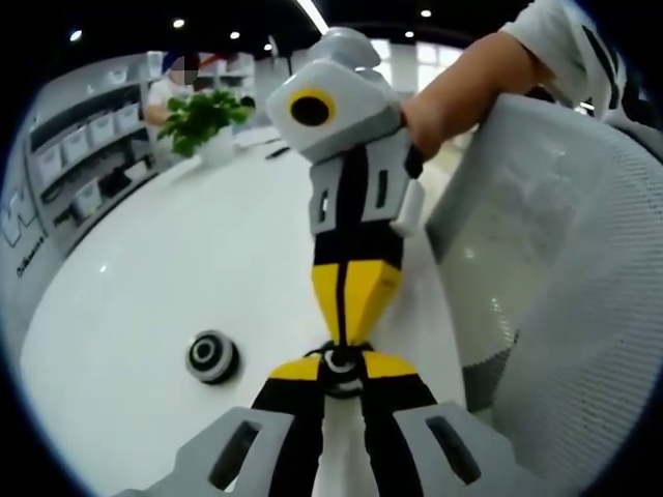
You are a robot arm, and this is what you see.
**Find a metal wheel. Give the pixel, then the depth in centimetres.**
[339, 358], 12.4 cm

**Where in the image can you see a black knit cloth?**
not in the image

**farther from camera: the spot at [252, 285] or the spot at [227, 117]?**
the spot at [227, 117]

